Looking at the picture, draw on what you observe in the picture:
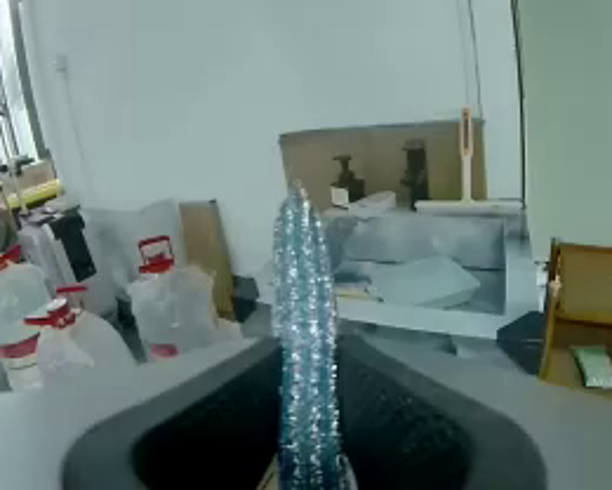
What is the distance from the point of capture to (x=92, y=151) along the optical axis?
1.678m

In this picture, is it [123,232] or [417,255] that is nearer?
[417,255]

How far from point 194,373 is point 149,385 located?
1.3 cm

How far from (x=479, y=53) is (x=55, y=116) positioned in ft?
7.278

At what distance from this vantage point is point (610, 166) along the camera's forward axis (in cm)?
76.7

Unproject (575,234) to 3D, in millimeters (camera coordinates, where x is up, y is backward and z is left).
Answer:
(1, -896, -785)

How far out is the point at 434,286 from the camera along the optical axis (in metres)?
0.716

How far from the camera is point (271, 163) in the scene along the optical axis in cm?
114.8

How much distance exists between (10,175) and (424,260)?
2015mm

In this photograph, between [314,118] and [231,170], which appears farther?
[231,170]

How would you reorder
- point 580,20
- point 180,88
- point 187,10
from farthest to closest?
point 180,88
point 187,10
point 580,20

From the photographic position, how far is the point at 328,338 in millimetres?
112

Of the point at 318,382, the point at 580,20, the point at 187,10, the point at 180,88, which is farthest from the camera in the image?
the point at 180,88

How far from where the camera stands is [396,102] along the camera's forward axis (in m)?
0.867

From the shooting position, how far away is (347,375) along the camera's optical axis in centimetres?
10.5

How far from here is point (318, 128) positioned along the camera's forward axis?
3.306 feet

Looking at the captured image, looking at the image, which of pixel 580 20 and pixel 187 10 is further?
pixel 187 10

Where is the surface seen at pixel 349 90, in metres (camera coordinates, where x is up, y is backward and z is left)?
(0.424, -0.913, -0.121)

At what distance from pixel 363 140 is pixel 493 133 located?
0.345 metres

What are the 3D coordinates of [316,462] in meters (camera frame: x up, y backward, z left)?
(-0.069, -0.108, -0.003)

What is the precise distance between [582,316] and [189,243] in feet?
4.434

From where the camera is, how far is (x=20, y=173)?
1.866 m

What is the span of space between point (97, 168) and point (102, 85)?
45.6 centimetres
